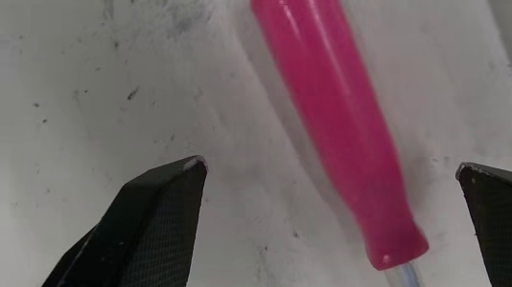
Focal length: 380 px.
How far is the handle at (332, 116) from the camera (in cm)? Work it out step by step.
Real span ≈ 1.8 cm
Opposite edges: (306, 128), (375, 98)
Span in the image = √((375 - 306)² + (128 - 98)²) = 75 px
Depth = focal length × real span / span in the image = 380 × 1.8 / 75 = 9.1 cm
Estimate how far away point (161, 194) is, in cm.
7.2
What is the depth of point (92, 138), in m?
0.104
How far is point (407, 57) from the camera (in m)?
0.102
